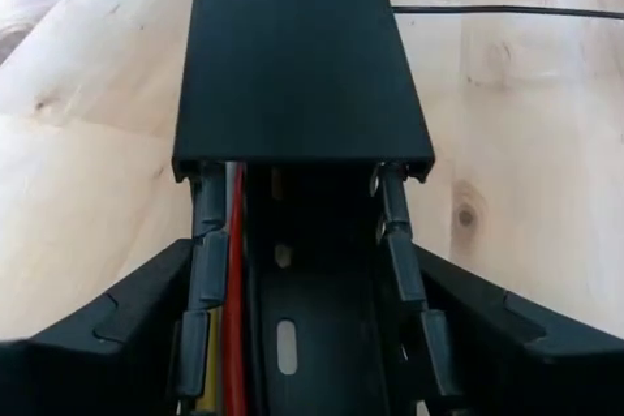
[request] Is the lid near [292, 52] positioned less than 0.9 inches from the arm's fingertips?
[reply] no
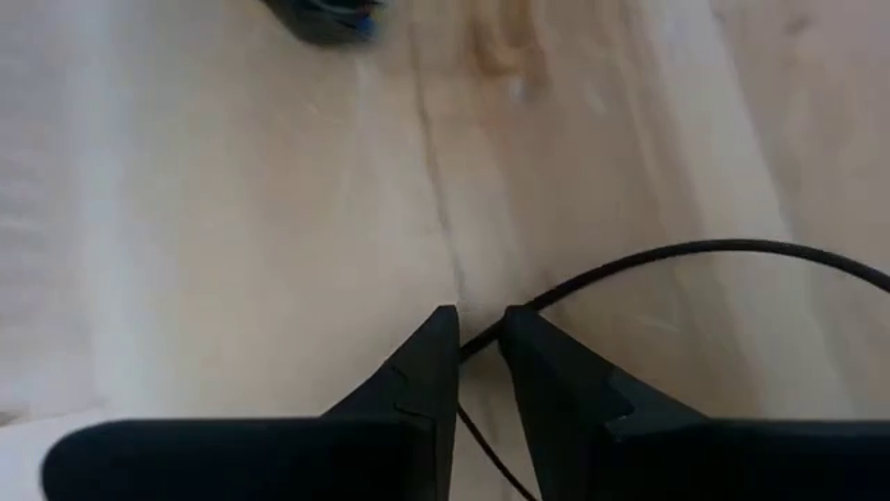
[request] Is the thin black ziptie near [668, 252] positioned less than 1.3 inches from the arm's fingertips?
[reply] no
